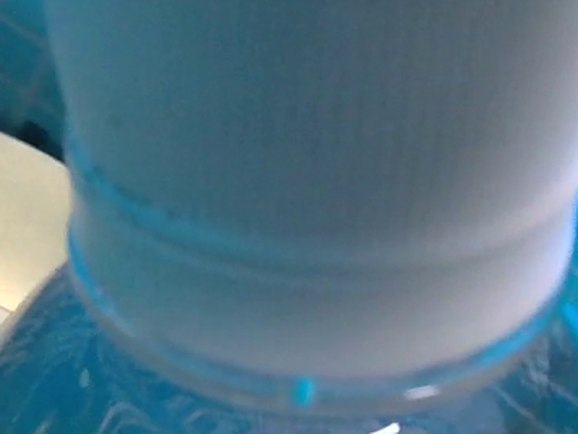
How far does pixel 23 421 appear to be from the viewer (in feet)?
0.242

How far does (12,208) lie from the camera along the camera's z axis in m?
0.303

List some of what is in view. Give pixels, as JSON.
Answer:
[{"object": "clear plastic bottle", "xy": [323, 399]}]

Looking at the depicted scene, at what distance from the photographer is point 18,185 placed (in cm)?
29.8

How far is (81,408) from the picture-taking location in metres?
0.078
